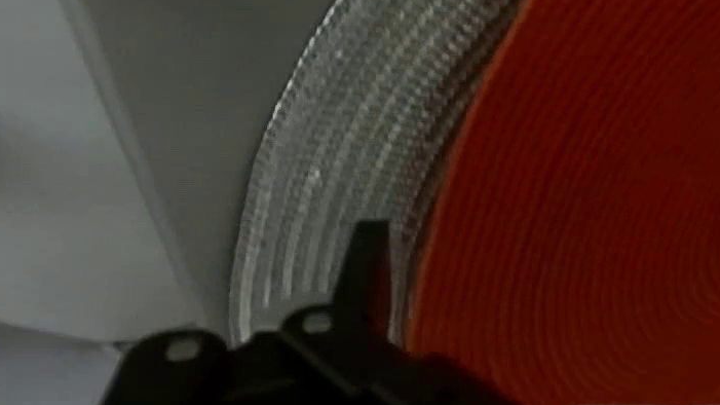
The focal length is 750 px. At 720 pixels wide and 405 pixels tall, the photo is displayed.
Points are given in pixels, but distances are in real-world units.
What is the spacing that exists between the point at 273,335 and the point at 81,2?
0.298 ft

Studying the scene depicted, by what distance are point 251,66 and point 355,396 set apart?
11.2 centimetres

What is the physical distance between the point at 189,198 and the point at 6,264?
350 mm

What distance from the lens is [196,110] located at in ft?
0.633

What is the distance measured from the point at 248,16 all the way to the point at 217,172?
4.4cm

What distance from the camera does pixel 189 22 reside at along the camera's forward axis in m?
0.178

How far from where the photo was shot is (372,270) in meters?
0.136

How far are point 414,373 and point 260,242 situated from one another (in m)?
0.124

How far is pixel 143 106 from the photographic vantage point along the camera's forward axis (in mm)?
188

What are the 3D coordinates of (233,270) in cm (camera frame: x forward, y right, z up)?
(22.3, -3.5, -1.9)

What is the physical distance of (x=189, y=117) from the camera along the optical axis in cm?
19.3

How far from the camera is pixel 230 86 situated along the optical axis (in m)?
0.192

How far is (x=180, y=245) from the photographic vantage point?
0.216 meters

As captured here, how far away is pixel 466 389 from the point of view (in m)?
0.093

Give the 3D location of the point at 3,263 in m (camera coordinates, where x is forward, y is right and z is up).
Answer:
(0.507, -0.220, -0.037)

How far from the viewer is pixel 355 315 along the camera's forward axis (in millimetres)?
123

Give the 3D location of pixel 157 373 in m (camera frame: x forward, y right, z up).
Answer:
(0.108, -0.027, -0.023)
